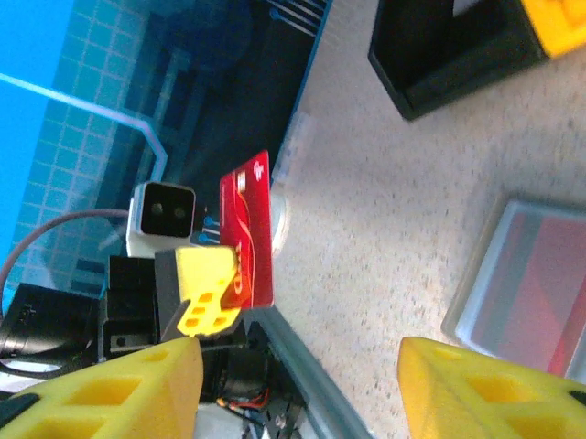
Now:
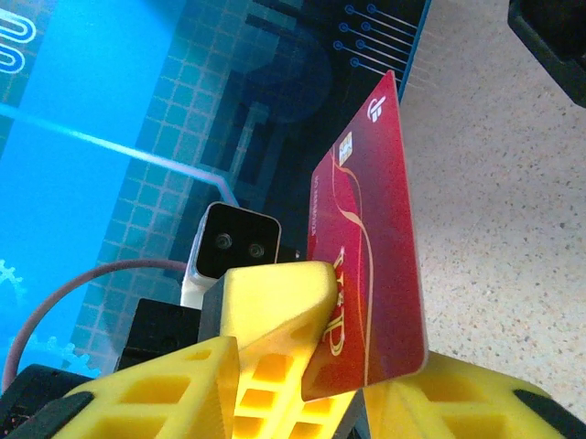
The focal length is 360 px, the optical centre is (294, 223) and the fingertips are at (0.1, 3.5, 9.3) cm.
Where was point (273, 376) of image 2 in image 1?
[205, 300]
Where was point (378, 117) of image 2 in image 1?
[259, 178]
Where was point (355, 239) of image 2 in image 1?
[246, 239]
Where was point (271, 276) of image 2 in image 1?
[202, 255]
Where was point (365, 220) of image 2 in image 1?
[251, 233]
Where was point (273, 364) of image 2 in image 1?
[206, 296]
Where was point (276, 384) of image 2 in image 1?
[207, 303]
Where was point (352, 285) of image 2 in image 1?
[245, 262]
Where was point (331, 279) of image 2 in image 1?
[235, 258]
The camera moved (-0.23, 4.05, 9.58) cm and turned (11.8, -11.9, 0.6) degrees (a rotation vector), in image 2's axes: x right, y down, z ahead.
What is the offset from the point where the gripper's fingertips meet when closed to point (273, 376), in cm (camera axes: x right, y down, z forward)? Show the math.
Same point in image 1: (205, 300)
Lens distortion: small
With the camera's turn undone = (205, 300) rotated by (-11.8, 11.9, -0.6) degrees = (280, 379)
Disparity in x = 280 - 273 = 7 px, too small to triangulate
Depth ≈ 10.0 cm
Right of the camera = (x - centre x) × depth / focal length = (273 - 294) × 10.0 / 360 = -0.6 cm
Down from the camera = (y - centre y) × depth / focal length = (376 - 223) × 10.0 / 360 = 4.2 cm
Offset = (right, down, depth) - fingertips = (-0.6, 4.2, 10.0) - (0.1, 3.5, 9.3) = (-0.7, 0.7, 0.7) cm
Would closing now pinch that exact spot? maybe
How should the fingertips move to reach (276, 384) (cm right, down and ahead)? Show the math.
Same point in image 1: (207, 303)
Lens distortion: small
With the camera's turn undone = (207, 303) rotated by (-11.8, 11.9, -0.6) degrees = (282, 383)
Disparity in x = 282 - 276 = 6 px, too small to triangulate
Depth ≈ 10.1 cm
Right of the camera = (x - centre x) × depth / focal length = (276 - 294) × 10.1 / 360 = -0.5 cm
Down from the camera = (y - centre y) × depth / focal length = (384 - 223) × 10.1 / 360 = 4.5 cm
Offset = (right, down, depth) - fingertips = (-0.5, 4.5, 10.1) - (0.1, 3.5, 9.3) = (-0.6, 1.0, 0.8) cm
Would closing now pinch that exact spot? maybe
